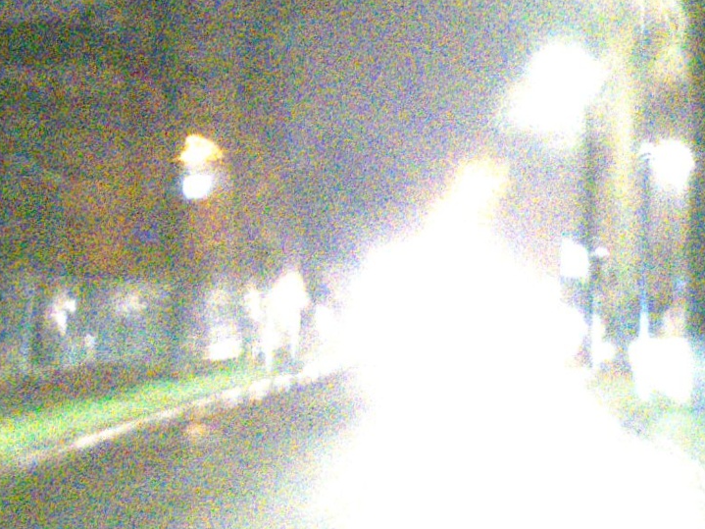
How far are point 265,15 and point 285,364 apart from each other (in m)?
15.3

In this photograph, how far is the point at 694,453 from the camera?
1641 cm

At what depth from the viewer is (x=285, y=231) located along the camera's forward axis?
44.7 meters

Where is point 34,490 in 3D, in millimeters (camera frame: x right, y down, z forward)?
(-2809, 1919, 14459)

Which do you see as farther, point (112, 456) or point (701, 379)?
point (701, 379)

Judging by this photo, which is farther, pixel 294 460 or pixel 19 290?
pixel 19 290

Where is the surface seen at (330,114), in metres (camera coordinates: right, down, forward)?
(-0.45, -3.07, 34.48)

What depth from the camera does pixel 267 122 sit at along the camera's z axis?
124 feet

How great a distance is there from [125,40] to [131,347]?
1725 cm

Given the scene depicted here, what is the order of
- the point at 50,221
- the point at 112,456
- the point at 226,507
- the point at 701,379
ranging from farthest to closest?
the point at 50,221 > the point at 701,379 > the point at 112,456 > the point at 226,507

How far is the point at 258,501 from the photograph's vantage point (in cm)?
1320

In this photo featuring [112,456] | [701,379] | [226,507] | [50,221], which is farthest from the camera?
[50,221]

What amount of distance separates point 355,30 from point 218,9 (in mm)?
2838

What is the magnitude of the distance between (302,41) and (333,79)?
91cm

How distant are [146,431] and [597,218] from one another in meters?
31.0

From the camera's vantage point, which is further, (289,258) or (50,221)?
(50,221)

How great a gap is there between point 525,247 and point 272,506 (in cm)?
3883

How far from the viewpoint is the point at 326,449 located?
18.1 m

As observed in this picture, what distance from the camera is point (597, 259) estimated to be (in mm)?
50459

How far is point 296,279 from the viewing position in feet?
147

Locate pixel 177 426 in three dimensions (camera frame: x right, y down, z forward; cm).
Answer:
(-251, 224, 2336)

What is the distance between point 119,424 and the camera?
21526mm

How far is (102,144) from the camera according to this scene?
30.9 meters
